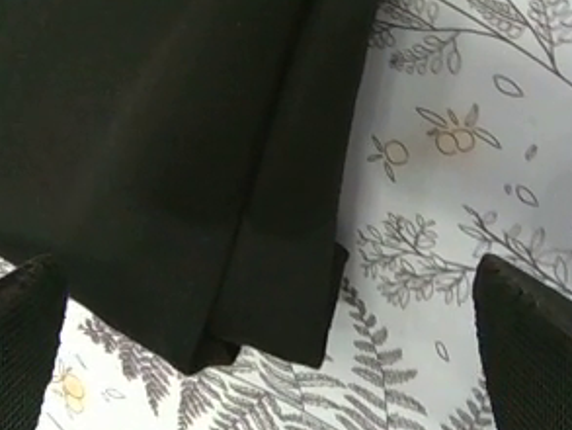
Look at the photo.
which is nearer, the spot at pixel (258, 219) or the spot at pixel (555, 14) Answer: The spot at pixel (555, 14) is closest.
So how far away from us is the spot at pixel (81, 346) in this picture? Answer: Depth: 10.6 inches.
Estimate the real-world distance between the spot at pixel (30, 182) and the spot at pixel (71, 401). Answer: Around 4.1 inches.
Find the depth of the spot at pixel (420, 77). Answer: The depth is 6.6 inches.
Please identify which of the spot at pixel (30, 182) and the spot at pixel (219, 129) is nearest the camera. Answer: Pretty sure it's the spot at pixel (219, 129).
